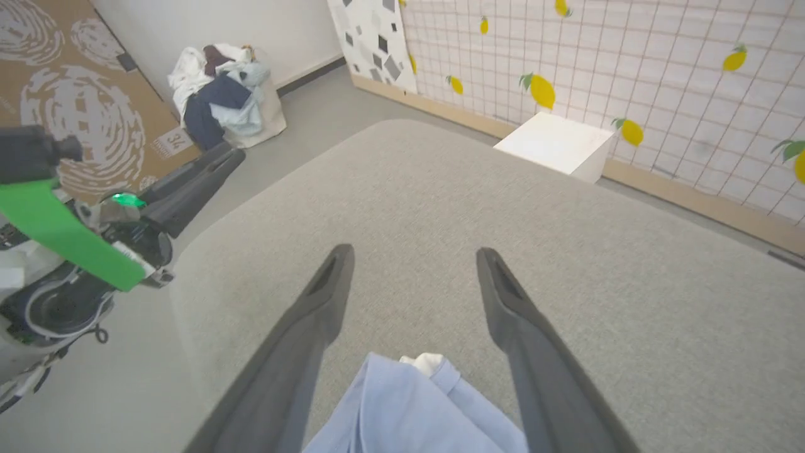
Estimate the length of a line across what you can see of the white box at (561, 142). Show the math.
Real size ≈ 24.4 cm
Edge pixels: (519, 127), (606, 158)
Size in the image = sqrt((606 - 519)^2 + (158 - 127)^2) = 92 px
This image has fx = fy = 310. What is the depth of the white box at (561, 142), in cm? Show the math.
Depth = focal length * real size / size in the image = 310 * 24.4 / 92 = 82.2 cm
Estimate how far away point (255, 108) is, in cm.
142.2
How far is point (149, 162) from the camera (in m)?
1.447
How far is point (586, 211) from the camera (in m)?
0.365
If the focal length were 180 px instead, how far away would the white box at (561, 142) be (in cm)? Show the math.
Depth = focal length * real size / size in the image = 180 * 24.4 / 92 = 47.7 cm
